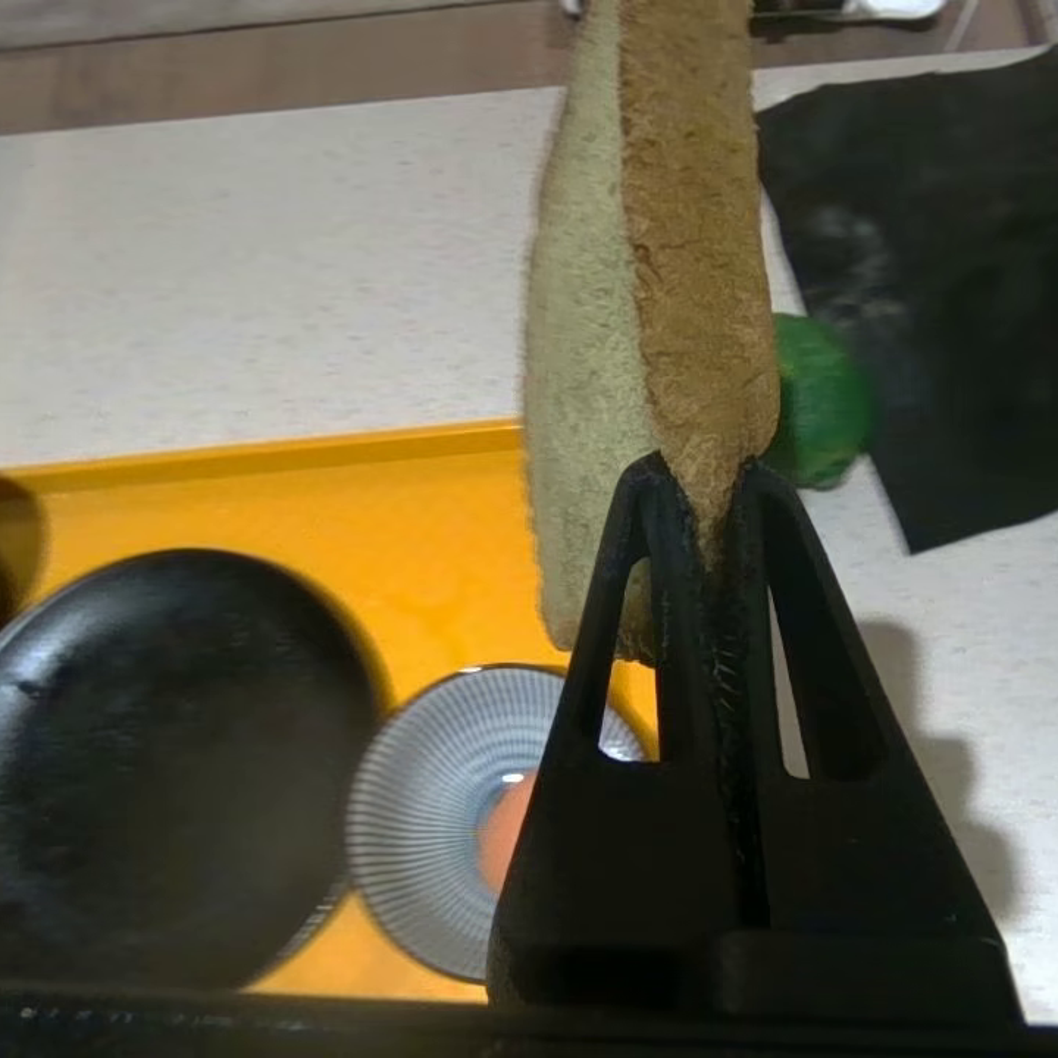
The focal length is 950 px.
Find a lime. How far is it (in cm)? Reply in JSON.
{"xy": [830, 400], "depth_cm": 43.3}
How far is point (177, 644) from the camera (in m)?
0.438
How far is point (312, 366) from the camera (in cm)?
51.1
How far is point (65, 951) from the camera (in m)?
0.393
